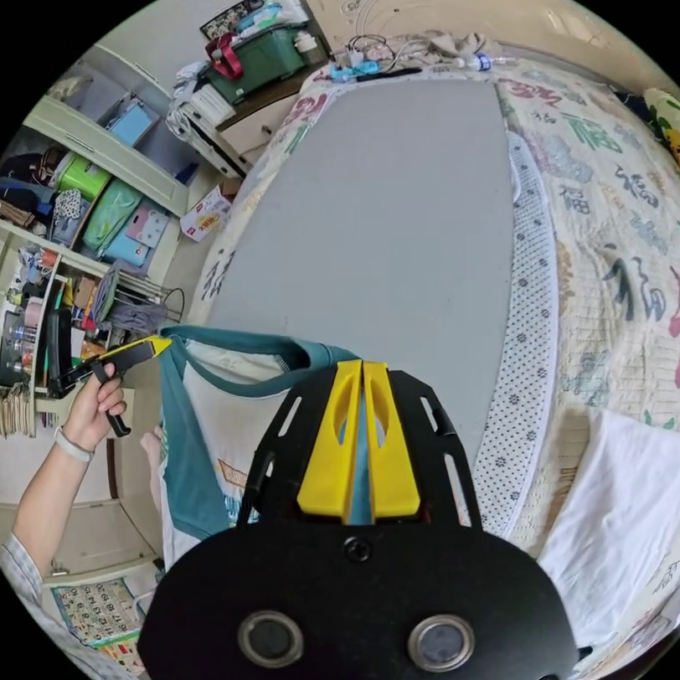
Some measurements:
* **the surface at (231, 192) compared to the surface at (517, 188), nearer:** the surface at (517, 188)
* **the surface at (534, 313) depth from viewpoint:** 0.20 m
* **the surface at (263, 296) observed depth:** 0.35 m
* **the surface at (383, 276) camera depth:** 0.28 m
* **farther object (the surface at (518, 333) | the surface at (254, 318)):** the surface at (254, 318)
